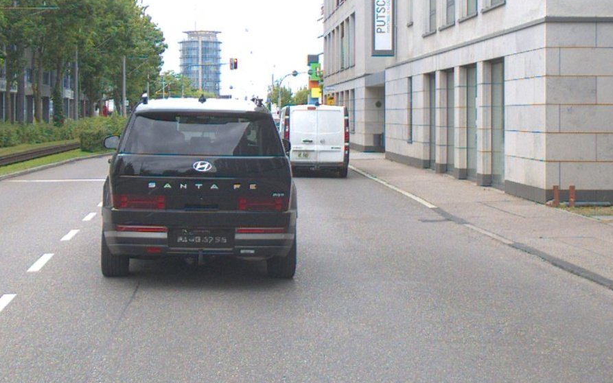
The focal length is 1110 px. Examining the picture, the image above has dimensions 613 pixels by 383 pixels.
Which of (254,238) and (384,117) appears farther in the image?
(384,117)

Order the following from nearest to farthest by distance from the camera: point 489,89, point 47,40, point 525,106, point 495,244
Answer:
1. point 495,244
2. point 525,106
3. point 489,89
4. point 47,40

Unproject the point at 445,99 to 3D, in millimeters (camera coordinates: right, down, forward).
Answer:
(3893, -2469, 31189)

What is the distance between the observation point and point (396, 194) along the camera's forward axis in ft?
79.5

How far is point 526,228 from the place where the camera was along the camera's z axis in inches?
662

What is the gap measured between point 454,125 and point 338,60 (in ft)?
106

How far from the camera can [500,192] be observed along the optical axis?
23915 mm

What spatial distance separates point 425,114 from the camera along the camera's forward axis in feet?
111

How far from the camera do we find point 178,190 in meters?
9.57

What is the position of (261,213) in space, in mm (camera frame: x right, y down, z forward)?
(-389, 186, 9656)

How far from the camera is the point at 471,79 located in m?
28.5

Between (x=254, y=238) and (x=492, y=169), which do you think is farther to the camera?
(x=492, y=169)

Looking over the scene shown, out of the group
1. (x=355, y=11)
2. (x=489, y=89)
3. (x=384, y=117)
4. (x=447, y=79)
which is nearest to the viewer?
(x=489, y=89)

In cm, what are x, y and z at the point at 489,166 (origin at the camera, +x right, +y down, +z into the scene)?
(423, -57, 2595)

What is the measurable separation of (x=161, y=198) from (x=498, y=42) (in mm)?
16132

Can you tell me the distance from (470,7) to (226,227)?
65.5 ft

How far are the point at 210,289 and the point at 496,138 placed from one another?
1663 cm

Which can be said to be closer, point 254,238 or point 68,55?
point 254,238

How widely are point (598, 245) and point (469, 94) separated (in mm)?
14184

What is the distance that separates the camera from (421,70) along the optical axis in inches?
1366

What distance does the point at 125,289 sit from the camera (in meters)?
10.0

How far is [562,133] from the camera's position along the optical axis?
2069 centimetres

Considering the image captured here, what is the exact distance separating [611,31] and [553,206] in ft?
10.9
